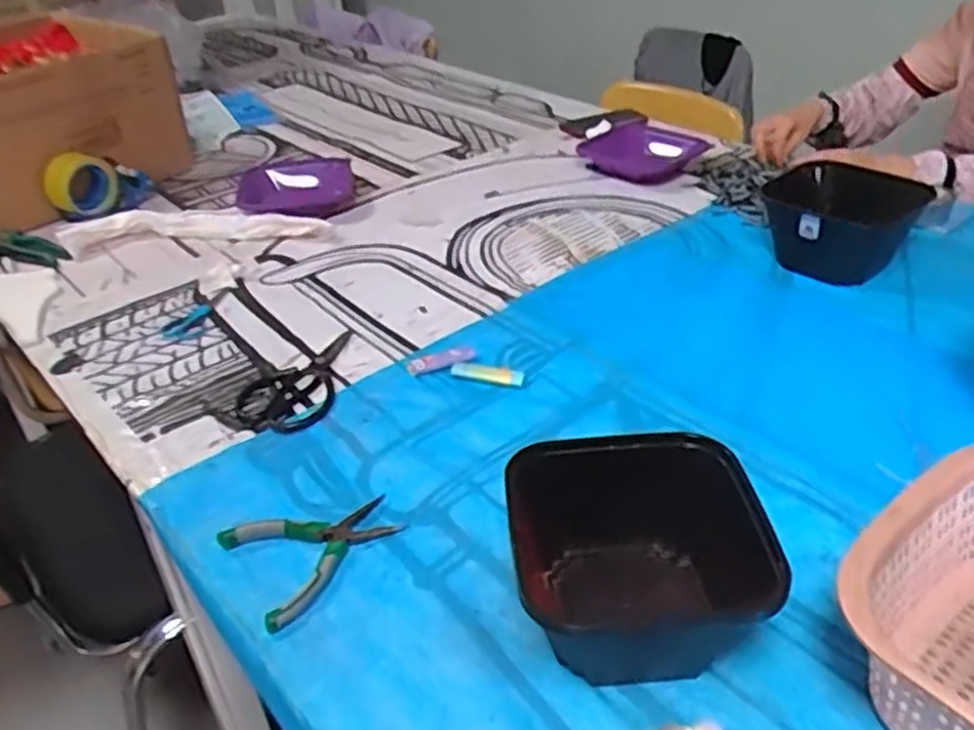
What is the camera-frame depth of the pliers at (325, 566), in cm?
72.8
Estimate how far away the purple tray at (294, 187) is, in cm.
155.2
